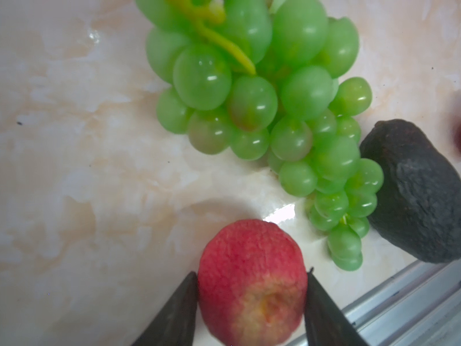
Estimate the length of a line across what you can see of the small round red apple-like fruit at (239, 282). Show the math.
Physical span ≈ 4.7 cm
Edge pixels: (198, 282), (307, 282)
Span in the image = 307 − 198 = 109 px
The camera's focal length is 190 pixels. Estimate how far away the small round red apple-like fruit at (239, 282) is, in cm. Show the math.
Distance from the camera = focal length × physical span ÷ span in the image = 190 × 4.7 ÷ 109 = 8.2 cm
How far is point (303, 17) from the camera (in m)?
0.058
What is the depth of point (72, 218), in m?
0.093
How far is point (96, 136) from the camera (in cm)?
9.5
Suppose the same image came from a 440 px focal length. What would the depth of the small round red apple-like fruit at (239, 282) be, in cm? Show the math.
Distance from the camera = focal length × physical span ÷ span in the image = 440 × 4.7 ÷ 109 = 19.0 cm
